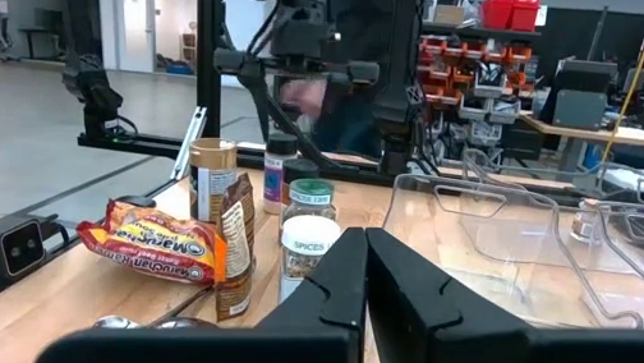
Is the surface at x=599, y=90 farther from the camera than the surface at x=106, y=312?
yes
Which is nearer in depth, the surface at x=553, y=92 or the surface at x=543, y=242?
the surface at x=543, y=242
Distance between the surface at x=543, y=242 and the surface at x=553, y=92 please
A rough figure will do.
around 189 cm
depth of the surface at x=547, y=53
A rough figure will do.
around 463 cm
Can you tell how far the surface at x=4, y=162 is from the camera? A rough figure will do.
around 299 cm
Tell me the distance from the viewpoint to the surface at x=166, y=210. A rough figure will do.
around 59 cm
